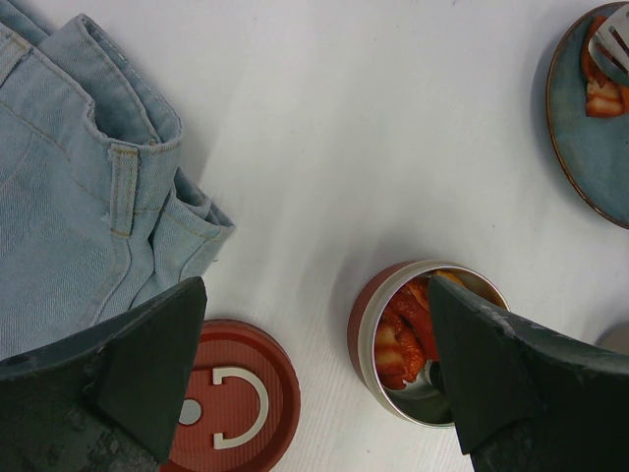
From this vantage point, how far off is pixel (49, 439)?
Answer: 2.5 inches
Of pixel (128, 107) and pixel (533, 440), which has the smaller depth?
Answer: pixel (533, 440)
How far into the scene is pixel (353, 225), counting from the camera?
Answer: 12.0 inches
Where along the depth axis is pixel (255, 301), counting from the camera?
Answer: 11.1 inches
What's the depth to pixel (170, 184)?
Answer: 8.6 inches
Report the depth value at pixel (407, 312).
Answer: 10.7 inches
